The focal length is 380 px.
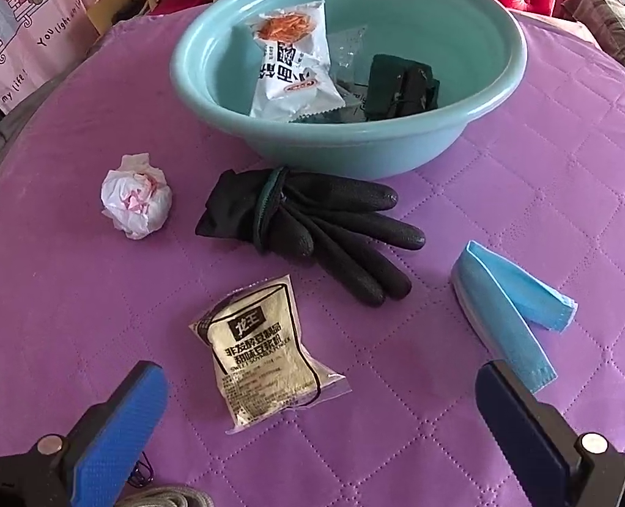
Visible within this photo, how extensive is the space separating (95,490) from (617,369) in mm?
280

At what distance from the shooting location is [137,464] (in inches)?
8.13

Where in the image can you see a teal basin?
(208, 100)

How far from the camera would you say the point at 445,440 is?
0.626 ft

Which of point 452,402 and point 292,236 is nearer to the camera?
point 452,402

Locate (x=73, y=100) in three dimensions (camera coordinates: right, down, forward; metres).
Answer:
(-0.319, -0.203, 0.395)

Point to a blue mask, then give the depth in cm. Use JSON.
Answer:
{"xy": [507, 305], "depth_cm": 18.5}

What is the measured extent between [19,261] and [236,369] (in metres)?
0.269

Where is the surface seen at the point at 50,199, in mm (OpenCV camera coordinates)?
(-275, -57, 322)

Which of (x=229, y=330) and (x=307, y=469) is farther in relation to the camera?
(x=229, y=330)

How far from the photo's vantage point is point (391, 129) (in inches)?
7.03

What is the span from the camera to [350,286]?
0.761 ft

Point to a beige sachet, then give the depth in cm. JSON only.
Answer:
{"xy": [264, 348], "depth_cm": 22.4}

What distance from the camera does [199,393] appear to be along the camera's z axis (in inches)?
9.00

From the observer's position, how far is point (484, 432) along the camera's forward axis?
0.188 metres

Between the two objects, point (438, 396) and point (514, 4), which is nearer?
point (438, 396)

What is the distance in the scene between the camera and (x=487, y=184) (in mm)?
265

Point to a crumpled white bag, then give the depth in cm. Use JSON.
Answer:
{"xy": [135, 194], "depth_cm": 24.7}

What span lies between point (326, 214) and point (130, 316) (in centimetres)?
16.5

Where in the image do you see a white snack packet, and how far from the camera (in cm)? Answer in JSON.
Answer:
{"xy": [291, 66], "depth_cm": 26.3}

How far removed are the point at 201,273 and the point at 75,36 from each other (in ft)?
5.123

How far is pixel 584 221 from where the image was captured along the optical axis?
0.233 m
